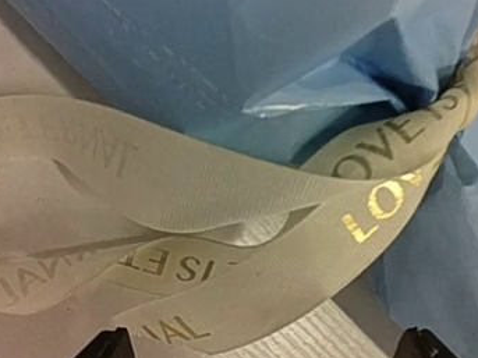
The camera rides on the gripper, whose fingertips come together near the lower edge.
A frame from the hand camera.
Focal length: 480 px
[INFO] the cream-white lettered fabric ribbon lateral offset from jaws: Left 22 millimetres
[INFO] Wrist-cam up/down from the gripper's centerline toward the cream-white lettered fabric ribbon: Up
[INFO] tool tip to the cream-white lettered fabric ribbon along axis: 30 millimetres
